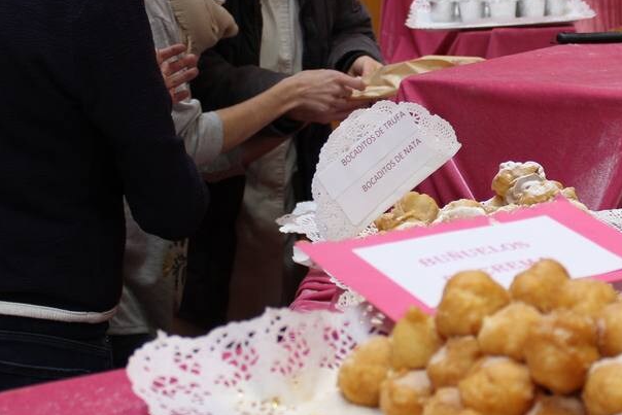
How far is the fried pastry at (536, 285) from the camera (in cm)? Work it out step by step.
Edge pixels: (553, 260), (528, 304)
True size: about 3.4 cm
Apparent size = sqrt((553 - 528)^2 + (304 - 260)^2) = 51 px
Focal length: about 1180 px
Distance from the camera = focal length * true size / apparent size = 1180 * 3.4 / 51 = 78.7 cm
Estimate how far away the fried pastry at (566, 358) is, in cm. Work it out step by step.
Edge pixels: (560, 312), (560, 395)
True size: about 5.0 cm
Apparent size = 395 - 312 = 83 px
Distance from the camera = focal length * true size / apparent size = 1180 * 5.0 / 83 = 71.1 cm
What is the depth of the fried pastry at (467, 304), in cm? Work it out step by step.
Edge pixels: (437, 332), (492, 278)
True size: about 5.1 cm
Apparent size = sqrt((492 - 437)^2 + (332 - 278)^2) = 77 px
Distance from the camera = focal length * true size / apparent size = 1180 * 5.1 / 77 = 78.2 cm
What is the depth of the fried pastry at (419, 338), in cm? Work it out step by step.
Edge pixels: (415, 308), (415, 369)
True size: about 4.1 cm
Apparent size = 369 - 308 = 61 px
Distance from the camera = focal length * true size / apparent size = 1180 * 4.1 / 61 = 79.3 cm
